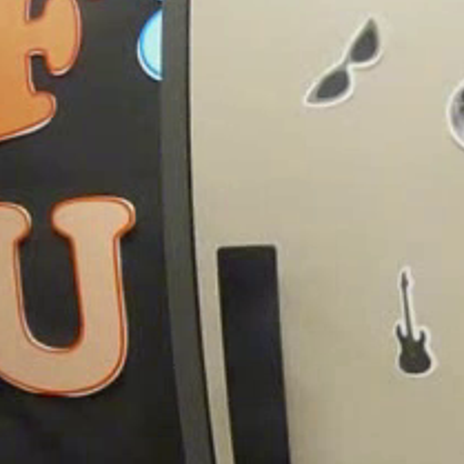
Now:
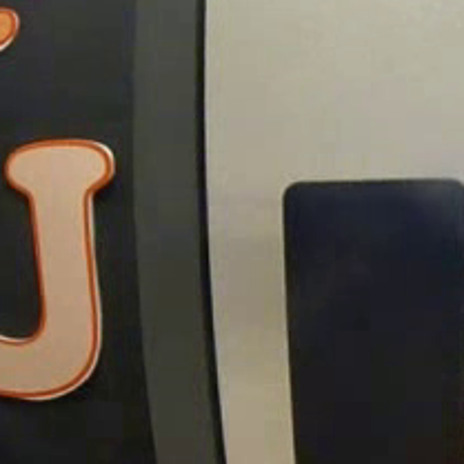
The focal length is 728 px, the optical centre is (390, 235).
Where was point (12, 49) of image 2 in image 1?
[51, 125]
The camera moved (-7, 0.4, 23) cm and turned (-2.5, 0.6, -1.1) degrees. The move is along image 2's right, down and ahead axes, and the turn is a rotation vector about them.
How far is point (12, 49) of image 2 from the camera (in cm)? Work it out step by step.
Same point in image 1: (51, 125)
Lens distortion: too large to triangulate
Depth ≈ 72.5 cm
